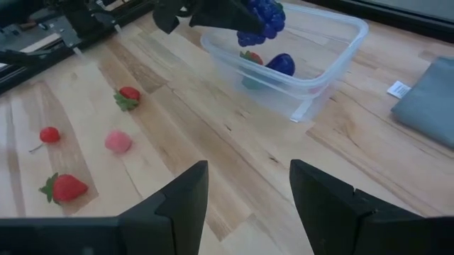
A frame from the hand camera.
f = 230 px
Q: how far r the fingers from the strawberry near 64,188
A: roughly 27.7 cm
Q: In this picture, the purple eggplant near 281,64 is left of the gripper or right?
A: right
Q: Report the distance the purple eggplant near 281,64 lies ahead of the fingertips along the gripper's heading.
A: roughly 22.4 cm
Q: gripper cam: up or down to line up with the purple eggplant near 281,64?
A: up
